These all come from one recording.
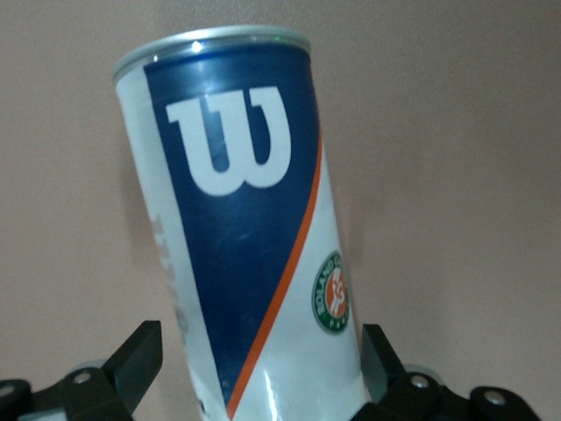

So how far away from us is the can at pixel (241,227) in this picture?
~10.4 centimetres
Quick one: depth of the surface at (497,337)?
~19.0 centimetres
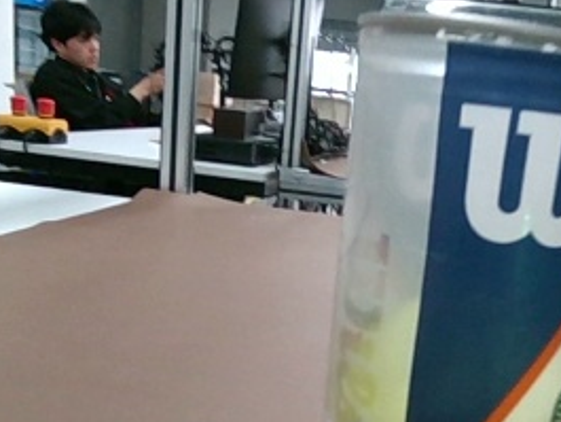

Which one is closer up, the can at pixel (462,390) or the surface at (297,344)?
the can at pixel (462,390)
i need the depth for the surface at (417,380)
~19.4 centimetres
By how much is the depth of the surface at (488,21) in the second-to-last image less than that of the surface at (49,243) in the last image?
78.0 centimetres
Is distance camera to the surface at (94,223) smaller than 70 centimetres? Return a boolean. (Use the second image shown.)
false
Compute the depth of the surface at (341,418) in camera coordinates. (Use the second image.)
~21.2 centimetres
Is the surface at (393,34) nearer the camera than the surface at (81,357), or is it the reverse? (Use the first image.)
the surface at (393,34)
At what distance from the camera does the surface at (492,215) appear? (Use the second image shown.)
~18.2 centimetres
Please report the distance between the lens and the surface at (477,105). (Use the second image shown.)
~17.9 centimetres
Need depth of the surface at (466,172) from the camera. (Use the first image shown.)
~17.7 centimetres
